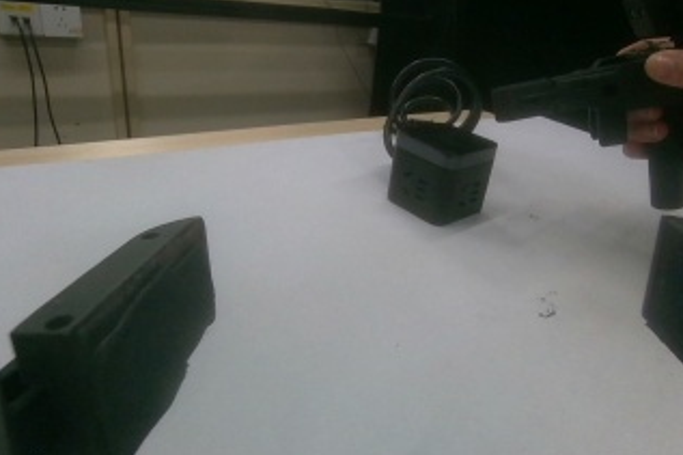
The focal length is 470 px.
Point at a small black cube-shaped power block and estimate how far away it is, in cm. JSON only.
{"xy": [442, 156], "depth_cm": 32.3}
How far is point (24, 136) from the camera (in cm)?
124.3
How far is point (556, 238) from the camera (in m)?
0.353
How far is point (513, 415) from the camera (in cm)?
19.8
